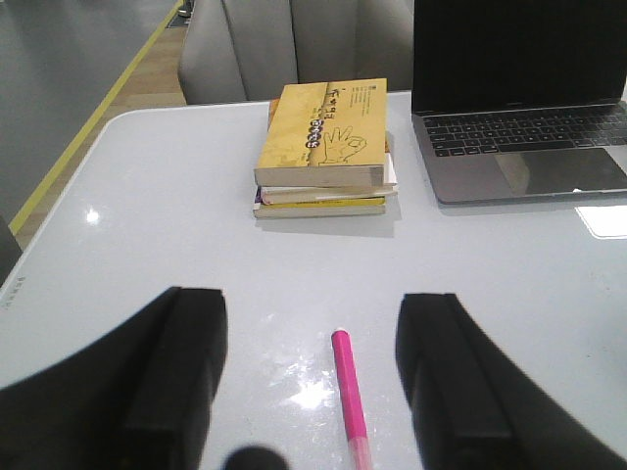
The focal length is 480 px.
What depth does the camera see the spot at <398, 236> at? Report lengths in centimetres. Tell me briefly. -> The spot at <398, 236> has a depth from the camera of 52.3 centimetres.
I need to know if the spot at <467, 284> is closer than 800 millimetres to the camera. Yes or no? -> yes
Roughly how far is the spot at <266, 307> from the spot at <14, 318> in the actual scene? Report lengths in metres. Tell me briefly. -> The Euclidean distance from the spot at <266, 307> to the spot at <14, 318> measures 0.247 metres.
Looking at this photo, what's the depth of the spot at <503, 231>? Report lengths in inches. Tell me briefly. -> In camera coordinates, the spot at <503, 231> has a depth of 20.3 inches.
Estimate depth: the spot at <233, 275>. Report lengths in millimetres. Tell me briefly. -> The estimated depth of the spot at <233, 275> from the camera is 494 millimetres.
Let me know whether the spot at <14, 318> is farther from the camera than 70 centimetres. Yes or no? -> no
